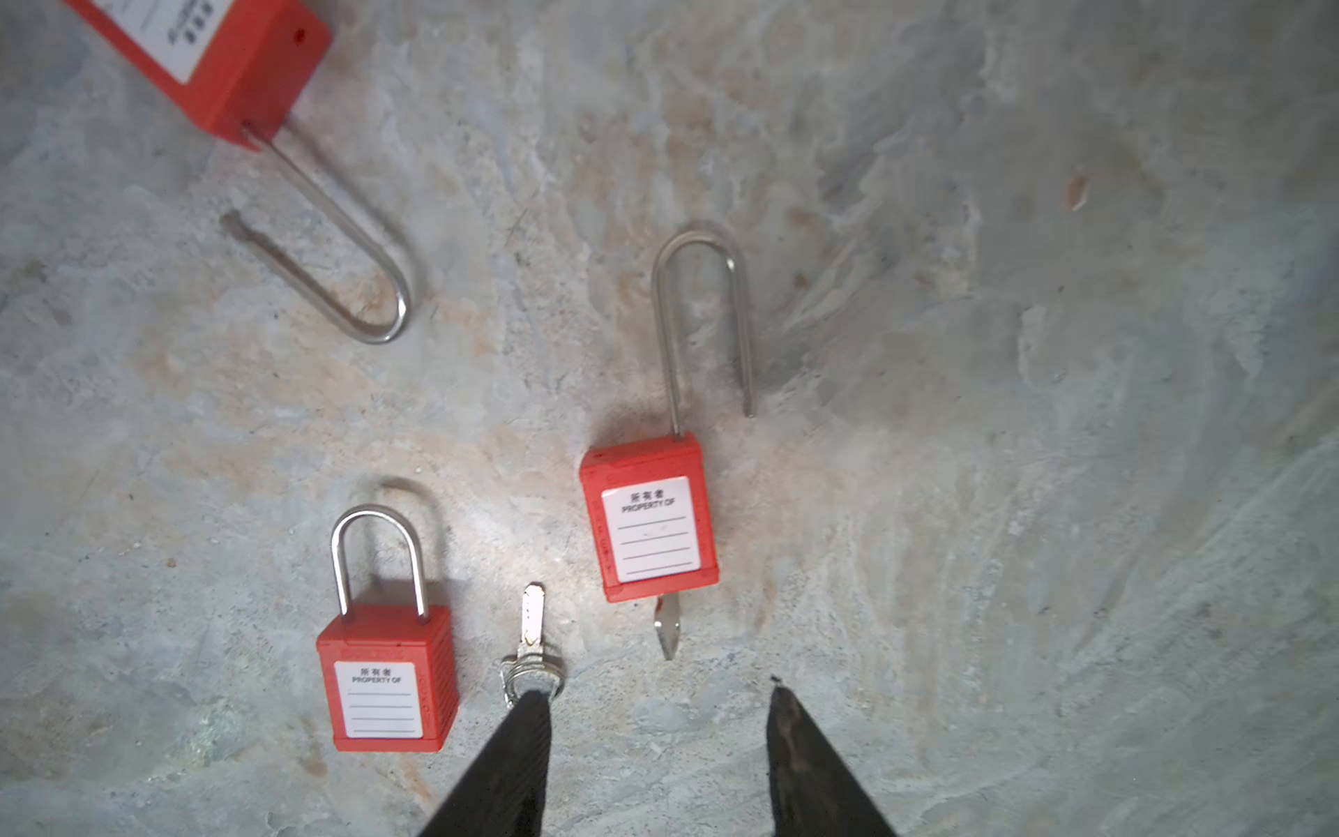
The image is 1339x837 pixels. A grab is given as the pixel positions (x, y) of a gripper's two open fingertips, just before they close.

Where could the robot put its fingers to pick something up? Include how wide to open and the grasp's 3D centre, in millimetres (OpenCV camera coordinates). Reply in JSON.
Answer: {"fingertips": [[314, 618], [478, 619]], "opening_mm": 60, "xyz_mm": [-92, 58, 174]}

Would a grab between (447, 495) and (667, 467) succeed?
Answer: No

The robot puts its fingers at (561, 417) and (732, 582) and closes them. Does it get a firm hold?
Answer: Yes

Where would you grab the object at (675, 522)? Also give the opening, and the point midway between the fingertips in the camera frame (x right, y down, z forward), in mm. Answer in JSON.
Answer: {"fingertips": [[566, 522], [736, 490]], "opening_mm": 60, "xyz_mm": [2, 18, 165]}

